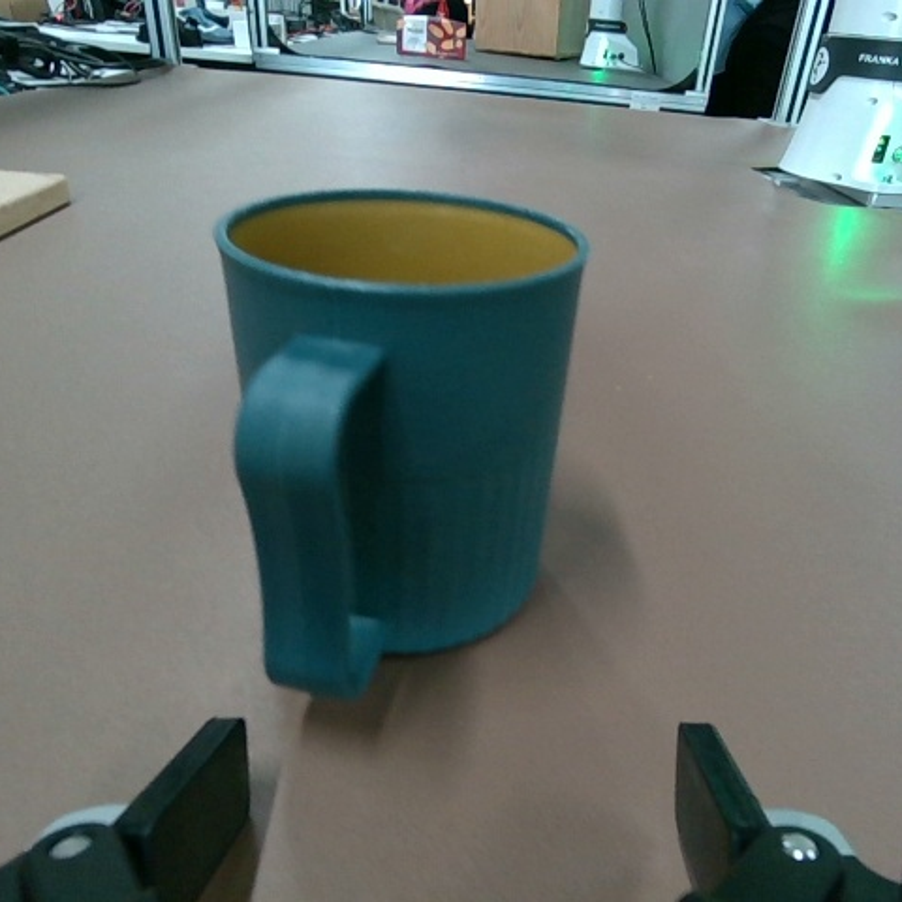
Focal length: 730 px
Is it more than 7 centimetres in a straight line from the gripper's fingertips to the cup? yes
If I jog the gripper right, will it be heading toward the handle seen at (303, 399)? no
